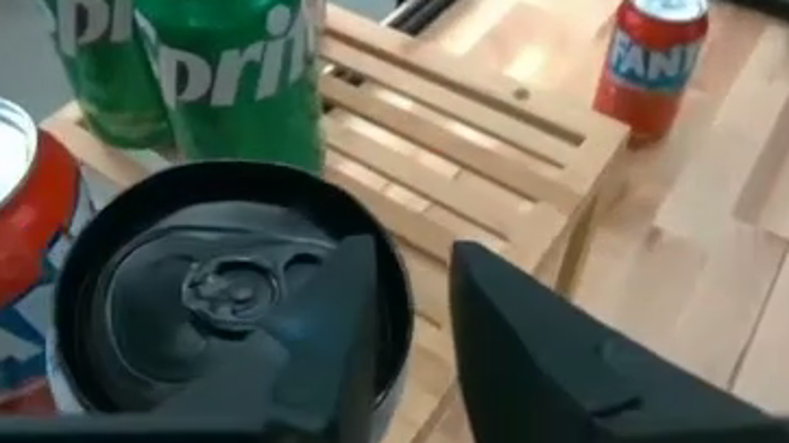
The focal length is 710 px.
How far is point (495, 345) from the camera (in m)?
0.080
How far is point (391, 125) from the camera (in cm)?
36.0
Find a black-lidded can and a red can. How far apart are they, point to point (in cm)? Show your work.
Black-lidded can: at (199, 249), depth ≈ 13.6 cm
Red can: at (663, 12), depth ≈ 50.1 cm
Difference in the image plane ≈ 27.9 cm
Depth difference = 50.1 − 13.6 = 36.5 cm
Total distance = √(difference in the image plane² + depth difference²) = √(27.9² + 36.5²) = 45.9 cm
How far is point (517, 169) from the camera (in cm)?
33.5
